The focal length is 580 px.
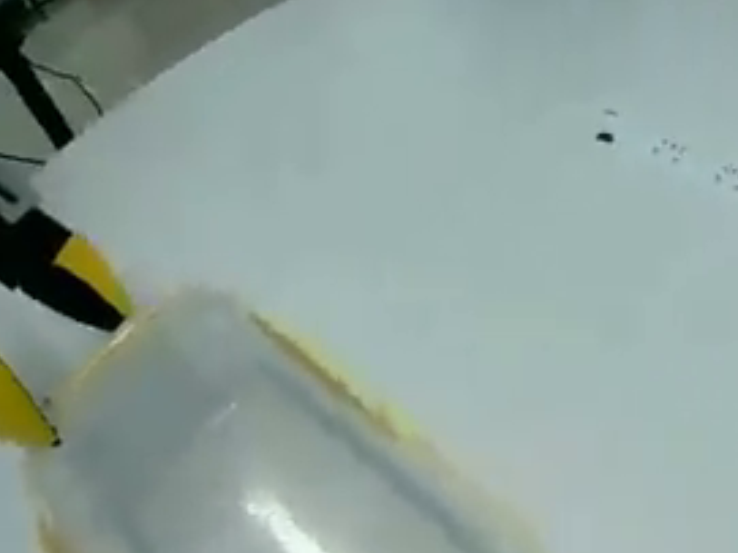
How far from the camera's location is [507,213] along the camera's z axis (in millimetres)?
312

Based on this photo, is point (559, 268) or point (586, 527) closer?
point (586, 527)

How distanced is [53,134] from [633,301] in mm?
838

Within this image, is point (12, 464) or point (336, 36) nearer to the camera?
point (12, 464)

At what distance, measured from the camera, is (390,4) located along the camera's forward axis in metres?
0.60

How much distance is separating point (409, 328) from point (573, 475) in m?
0.10

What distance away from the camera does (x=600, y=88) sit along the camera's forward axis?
1.291 feet

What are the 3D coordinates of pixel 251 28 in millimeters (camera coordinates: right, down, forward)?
(-140, -312, 649)

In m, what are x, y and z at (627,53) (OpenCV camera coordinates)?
(0.213, -0.205, 0.433)

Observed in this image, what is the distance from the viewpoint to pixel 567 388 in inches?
9.05

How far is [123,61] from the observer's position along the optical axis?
2.97m

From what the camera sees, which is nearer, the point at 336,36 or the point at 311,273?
the point at 311,273

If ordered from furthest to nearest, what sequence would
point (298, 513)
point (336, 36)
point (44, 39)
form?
point (44, 39) → point (336, 36) → point (298, 513)

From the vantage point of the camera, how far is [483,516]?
0.656 feet

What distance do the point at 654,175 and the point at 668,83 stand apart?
136mm

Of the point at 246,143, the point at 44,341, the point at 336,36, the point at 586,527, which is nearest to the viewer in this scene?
the point at 586,527

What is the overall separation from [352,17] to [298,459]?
51.1cm

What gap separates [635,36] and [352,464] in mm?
456

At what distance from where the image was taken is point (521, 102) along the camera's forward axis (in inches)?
15.47

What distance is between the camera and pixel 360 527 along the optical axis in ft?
0.68

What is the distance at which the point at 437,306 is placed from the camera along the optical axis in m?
0.28

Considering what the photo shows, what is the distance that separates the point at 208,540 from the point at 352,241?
177 millimetres

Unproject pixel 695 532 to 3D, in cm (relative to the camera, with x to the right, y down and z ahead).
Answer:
(12.4, 8.9, 17.4)
